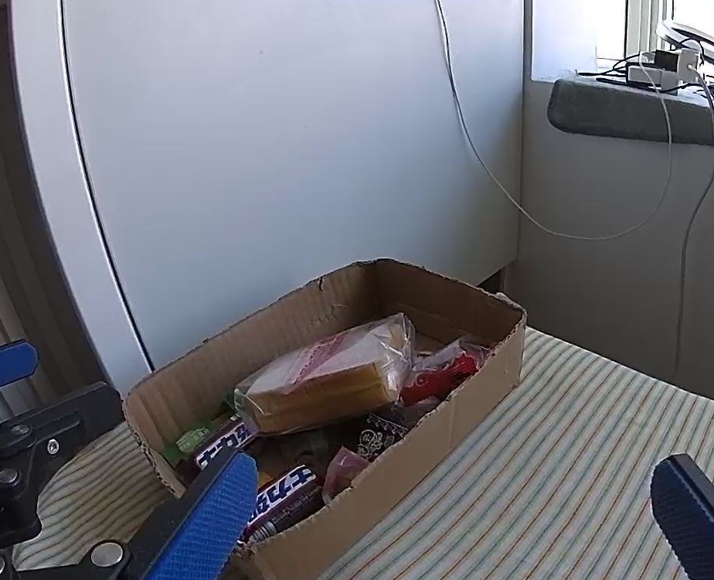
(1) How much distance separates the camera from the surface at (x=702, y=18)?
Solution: Approximately 91.3 centimetres.
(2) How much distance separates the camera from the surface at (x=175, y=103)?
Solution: Approximately 34.4 centimetres.
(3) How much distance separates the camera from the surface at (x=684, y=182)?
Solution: Approximately 52.6 centimetres.
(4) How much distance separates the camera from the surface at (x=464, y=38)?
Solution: Approximately 54.6 centimetres.
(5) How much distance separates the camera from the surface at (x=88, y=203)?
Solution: Approximately 31.6 centimetres.
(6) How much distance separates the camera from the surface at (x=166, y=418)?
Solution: Approximately 32.6 centimetres.
